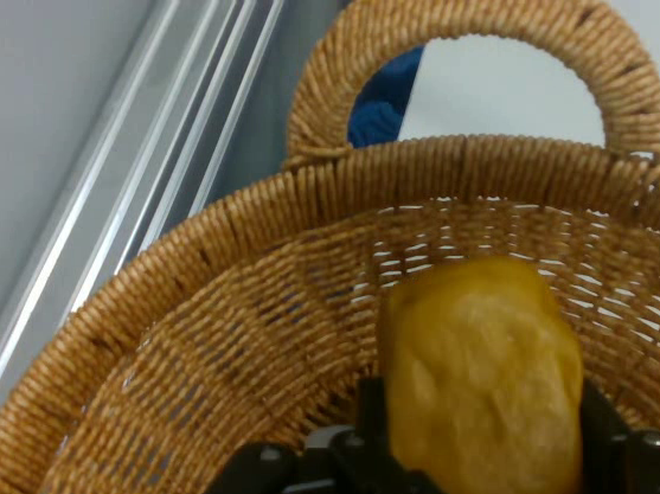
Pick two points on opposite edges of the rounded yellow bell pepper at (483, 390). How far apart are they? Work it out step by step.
True span ≈ 4.2 cm
Edge pixels: (385, 390), (581, 390)
Span in the image = 581 - 385 = 196 px
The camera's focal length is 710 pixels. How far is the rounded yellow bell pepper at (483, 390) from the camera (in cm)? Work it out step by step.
Distance from the camera = focal length · true span / span in the image = 710 · 4.2 / 196 = 15.2 cm
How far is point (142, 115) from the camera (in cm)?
43.1
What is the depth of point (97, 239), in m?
0.39
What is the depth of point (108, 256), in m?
0.39
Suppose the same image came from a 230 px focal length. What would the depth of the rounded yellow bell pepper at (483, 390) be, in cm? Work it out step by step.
Distance from the camera = focal length · true span / span in the image = 230 · 4.2 / 196 = 4.9 cm
